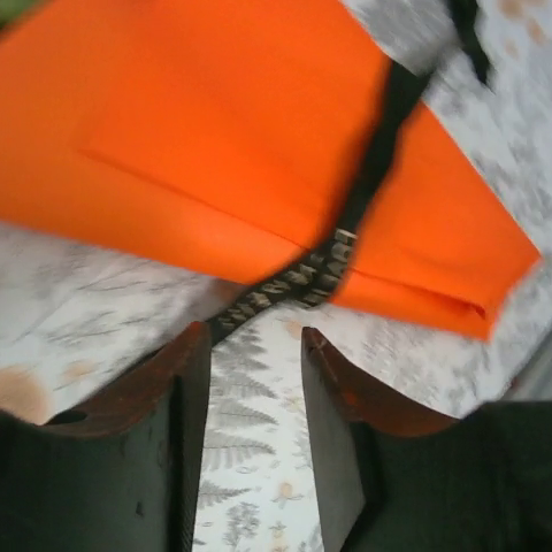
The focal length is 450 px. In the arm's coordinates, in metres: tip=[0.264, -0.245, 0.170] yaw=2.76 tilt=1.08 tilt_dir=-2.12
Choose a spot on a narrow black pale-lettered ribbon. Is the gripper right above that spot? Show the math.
Narrow black pale-lettered ribbon: at (307, 281)
Spot straight below the gripper: (186, 348)
Offset right in the picture ≈ 0.070 m
Offset up in the picture ≈ 0.042 m
Picture right, in the arm's axes = (cos(yaw), sin(yaw)) = (cos(2.76), sin(2.76)) = (-0.928, 0.372)
Picture up, in the arm's axes = (-sin(yaw), cos(yaw)) = (-0.372, -0.928)
Move = offset right × picture right + offset up × picture up = 0.070 × (-0.928, 0.372) + 0.042 × (-0.372, -0.928) = (-0.081, -0.013) m
New position = tip + move = (0.264, -0.245) + (-0.081, -0.013) = (0.183, -0.258) m
Distance to move = √((-0.081)² + (-0.013)²) = 0.082 m
Lined up (within 0.02 m)? 0.082 ≥ 0.02, so no
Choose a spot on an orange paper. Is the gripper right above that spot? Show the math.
Orange paper: at (182, 132)
Spot straight below the gripper: (186, 348)
Offset right in the picture ≈ -0.015 m
Offset up in the picture ≈ 0.126 m
Picture right, in the arm's axes = (cos(yaw), sin(yaw)) = (cos(2.76), sin(2.76)) = (-0.928, 0.372)
Picture up, in the arm's axes = (-sin(yaw), cos(yaw)) = (-0.372, -0.928)
Move = offset right × picture right + offset up × picture up = -0.015 × (-0.928, 0.372) + 0.126 × (-0.372, -0.928) = (-0.033, -0.123) m
New position = tip + move = (0.264, -0.245) + (-0.033, -0.123) = (0.231, -0.368) m
Distance to move = √((-0.033)² + (-0.123)²) = 0.127 m
Lined up (within 0.02 m)? 0.127 ≥ 0.02, so no
